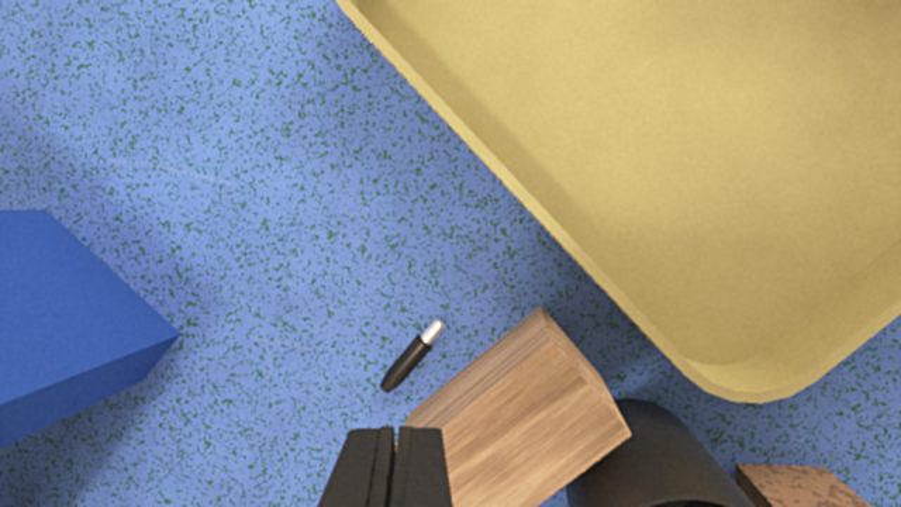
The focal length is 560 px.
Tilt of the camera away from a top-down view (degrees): 8
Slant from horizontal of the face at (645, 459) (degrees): 89
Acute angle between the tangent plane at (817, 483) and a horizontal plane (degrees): 90
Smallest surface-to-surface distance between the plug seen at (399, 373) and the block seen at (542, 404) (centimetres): 1.3
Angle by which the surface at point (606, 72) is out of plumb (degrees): 90
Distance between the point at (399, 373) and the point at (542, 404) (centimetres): 7.8
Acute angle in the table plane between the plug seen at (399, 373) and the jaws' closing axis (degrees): 50
